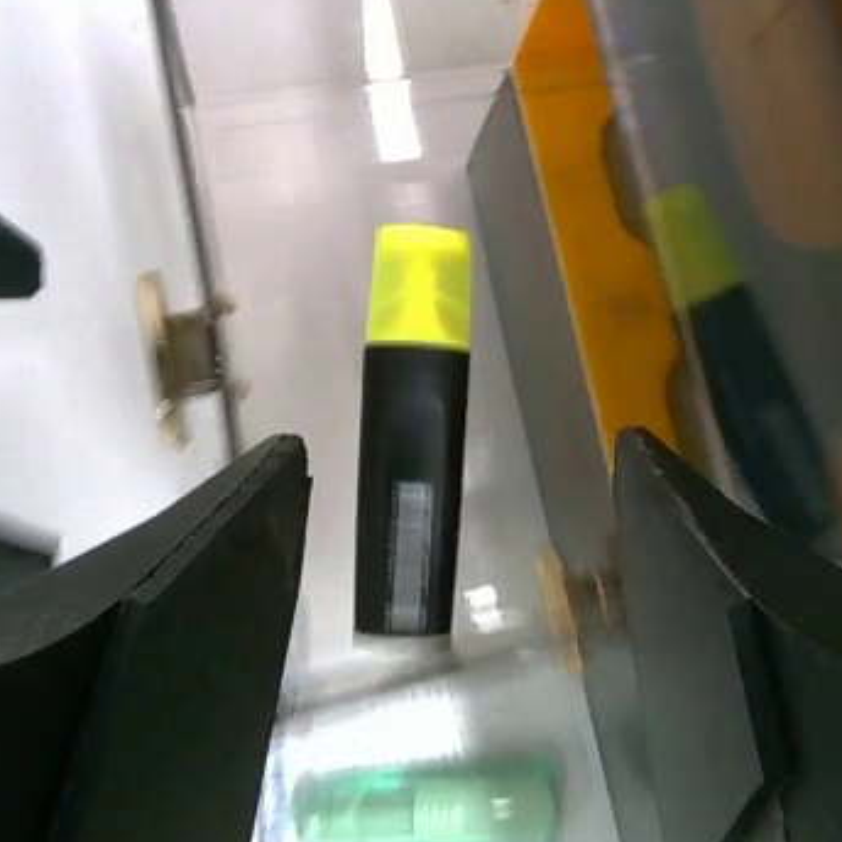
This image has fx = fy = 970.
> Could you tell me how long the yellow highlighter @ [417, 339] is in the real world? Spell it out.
Four inches.
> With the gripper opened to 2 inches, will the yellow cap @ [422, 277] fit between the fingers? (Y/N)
Y.
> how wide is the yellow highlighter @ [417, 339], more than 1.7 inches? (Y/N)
N.
